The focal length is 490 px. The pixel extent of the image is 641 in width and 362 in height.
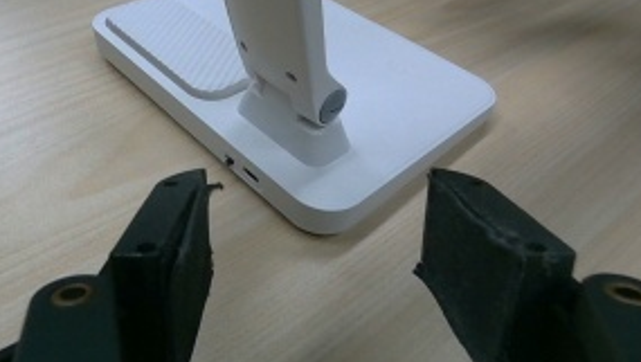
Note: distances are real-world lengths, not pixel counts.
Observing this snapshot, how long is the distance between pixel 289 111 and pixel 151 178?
0.205 ft

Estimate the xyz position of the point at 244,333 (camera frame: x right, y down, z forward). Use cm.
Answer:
(-2.4, 4.8, 15.2)

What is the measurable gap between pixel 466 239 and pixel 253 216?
0.354ft

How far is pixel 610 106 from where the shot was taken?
0.254 meters

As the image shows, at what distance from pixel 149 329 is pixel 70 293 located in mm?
13

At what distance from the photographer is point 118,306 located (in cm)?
7.0

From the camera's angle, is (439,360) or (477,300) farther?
(439,360)

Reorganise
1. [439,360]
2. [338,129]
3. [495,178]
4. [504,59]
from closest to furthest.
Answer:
1. [439,360]
2. [338,129]
3. [495,178]
4. [504,59]

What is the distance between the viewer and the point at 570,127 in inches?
9.43

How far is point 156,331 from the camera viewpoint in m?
0.072

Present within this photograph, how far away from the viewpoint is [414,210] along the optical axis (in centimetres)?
19.4

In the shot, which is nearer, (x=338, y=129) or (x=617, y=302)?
(x=617, y=302)

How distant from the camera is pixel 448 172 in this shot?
10.1cm

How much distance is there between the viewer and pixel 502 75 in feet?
0.865

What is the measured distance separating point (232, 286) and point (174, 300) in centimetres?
9.1

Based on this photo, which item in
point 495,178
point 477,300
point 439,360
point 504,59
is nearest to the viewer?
point 477,300

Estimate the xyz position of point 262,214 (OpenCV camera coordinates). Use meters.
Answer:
(-0.022, 0.013, 0.185)

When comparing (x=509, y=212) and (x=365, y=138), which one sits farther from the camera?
(x=365, y=138)

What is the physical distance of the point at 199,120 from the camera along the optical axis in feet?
0.636

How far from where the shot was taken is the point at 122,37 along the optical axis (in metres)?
0.223

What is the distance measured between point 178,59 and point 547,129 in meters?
0.173

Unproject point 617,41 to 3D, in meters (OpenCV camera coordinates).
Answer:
(0.173, -0.082, 0.299)

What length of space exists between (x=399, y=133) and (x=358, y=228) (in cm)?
4.4
